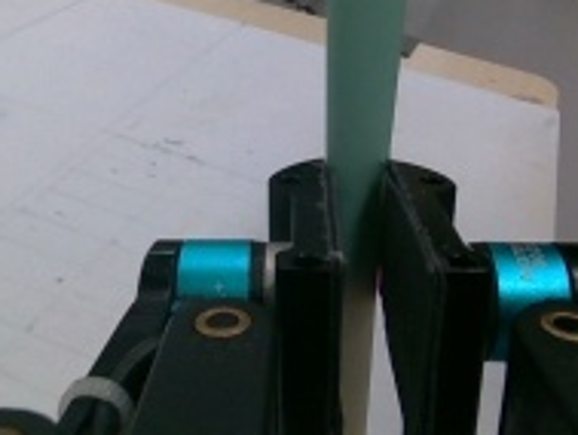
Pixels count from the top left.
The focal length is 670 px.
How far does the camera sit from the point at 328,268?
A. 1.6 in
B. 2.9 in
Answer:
B
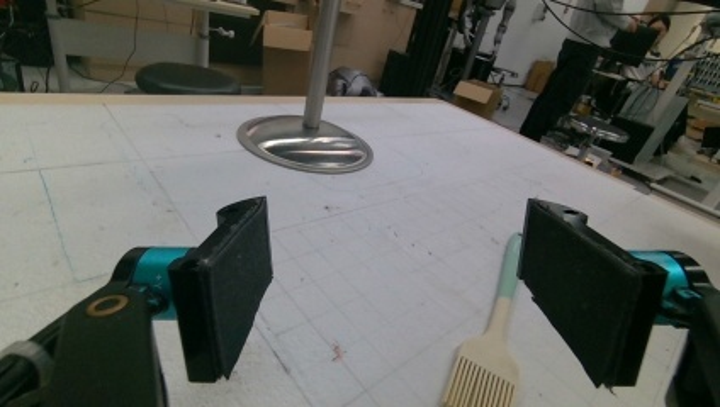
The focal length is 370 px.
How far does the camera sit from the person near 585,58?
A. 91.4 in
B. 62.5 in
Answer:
A
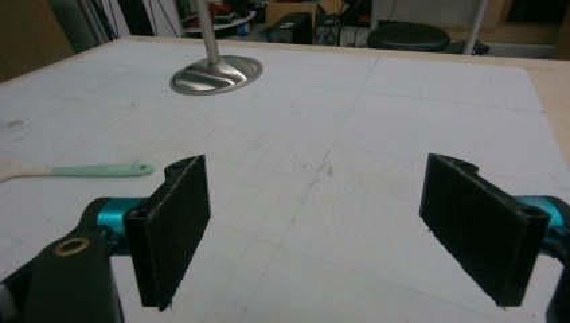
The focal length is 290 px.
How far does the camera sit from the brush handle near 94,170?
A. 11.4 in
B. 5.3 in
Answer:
A
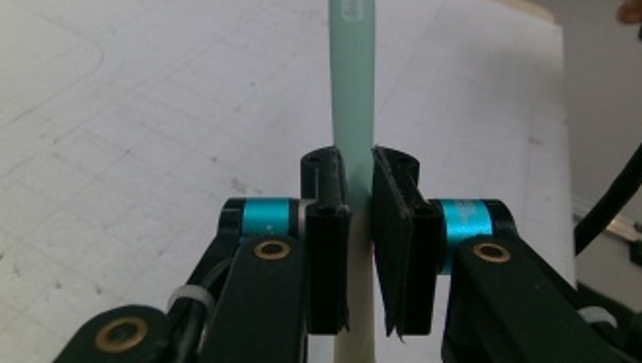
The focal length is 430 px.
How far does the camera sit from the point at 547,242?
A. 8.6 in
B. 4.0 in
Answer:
A
